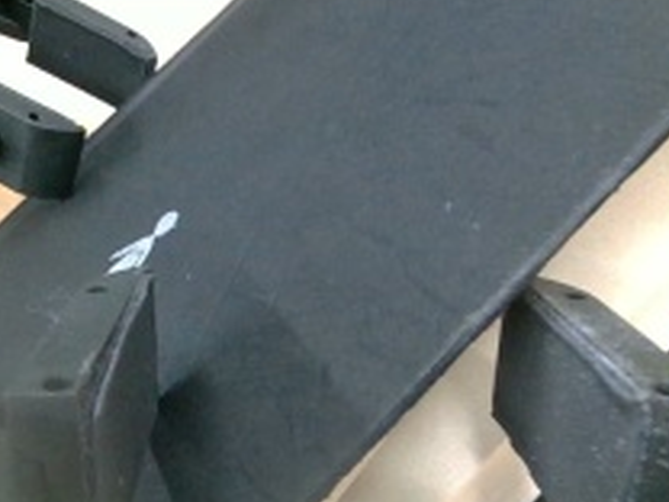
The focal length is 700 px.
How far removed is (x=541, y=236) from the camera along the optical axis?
86mm

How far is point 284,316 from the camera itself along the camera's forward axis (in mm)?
98

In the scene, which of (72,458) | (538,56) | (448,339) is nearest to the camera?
(72,458)

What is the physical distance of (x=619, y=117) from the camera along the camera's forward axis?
9.2cm

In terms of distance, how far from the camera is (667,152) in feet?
0.552

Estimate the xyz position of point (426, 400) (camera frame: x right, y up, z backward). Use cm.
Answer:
(2.0, -3.3, -15.4)

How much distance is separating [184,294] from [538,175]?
2.41 inches

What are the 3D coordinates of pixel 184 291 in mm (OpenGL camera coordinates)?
(-26, -7, -121)

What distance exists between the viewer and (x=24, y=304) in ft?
0.529

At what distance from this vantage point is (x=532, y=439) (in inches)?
3.55

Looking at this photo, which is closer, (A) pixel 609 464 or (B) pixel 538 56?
(A) pixel 609 464

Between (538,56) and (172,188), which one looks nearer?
(538,56)

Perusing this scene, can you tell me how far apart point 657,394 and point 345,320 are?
0.124 feet

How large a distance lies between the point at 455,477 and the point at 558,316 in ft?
0.227

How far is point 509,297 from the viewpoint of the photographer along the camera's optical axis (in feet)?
0.277

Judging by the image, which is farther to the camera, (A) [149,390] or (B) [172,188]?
(B) [172,188]

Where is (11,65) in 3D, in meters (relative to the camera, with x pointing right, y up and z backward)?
(-0.153, 0.087, -0.319)

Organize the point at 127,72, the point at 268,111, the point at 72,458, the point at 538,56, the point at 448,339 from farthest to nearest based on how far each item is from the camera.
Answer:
1. the point at 127,72
2. the point at 268,111
3. the point at 538,56
4. the point at 448,339
5. the point at 72,458

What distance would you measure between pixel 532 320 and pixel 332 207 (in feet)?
0.117

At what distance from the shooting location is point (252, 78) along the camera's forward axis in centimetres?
16.9

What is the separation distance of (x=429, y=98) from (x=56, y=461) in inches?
3.19

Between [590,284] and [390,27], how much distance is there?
70 mm

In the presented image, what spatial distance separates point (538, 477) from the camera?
89 millimetres
